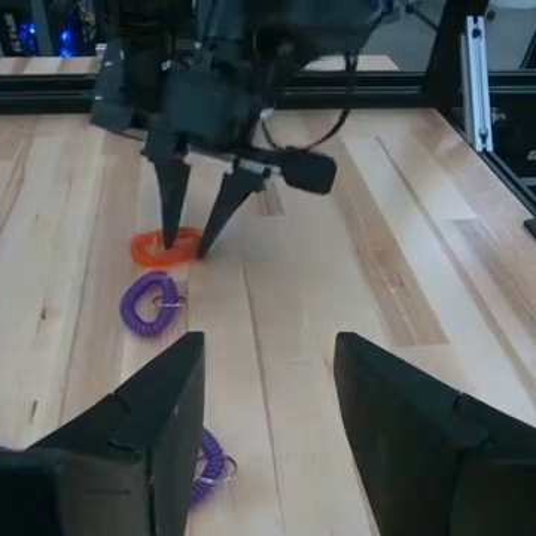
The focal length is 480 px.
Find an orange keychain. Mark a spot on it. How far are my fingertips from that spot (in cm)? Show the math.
Where the fingertips would meet: at (274, 356), depth ≈ 11.0 cm
Orange keychain: at (148, 253), depth ≈ 39.2 cm
Ahead = object depth - fingertip depth = 39.2 - 11.0 = 28.2 cm
Right of the fingertips ≈ -7.6 cm
Down from the fingertips ≈ -3.4 cm
Total distance = sqrt(ahead^2 + right^2 + down^2) = sqrt(28.2^2 + (-7.6)^2 + (-3.4)^2) = 29.4 cm
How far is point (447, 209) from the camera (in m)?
0.452
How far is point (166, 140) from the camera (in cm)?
34.9
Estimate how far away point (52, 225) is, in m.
0.422
